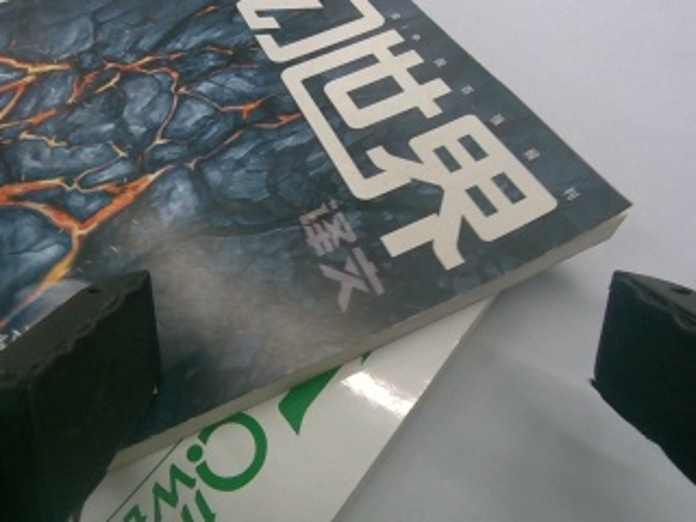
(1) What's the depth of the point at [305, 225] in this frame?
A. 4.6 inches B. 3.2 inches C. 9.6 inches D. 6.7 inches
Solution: A
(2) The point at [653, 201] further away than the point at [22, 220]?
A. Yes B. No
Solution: A
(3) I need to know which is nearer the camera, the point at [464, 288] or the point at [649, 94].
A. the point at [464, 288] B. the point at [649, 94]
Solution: A
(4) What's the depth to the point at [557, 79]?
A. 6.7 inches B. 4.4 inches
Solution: A
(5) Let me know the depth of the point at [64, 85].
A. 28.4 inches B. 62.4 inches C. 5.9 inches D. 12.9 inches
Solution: C
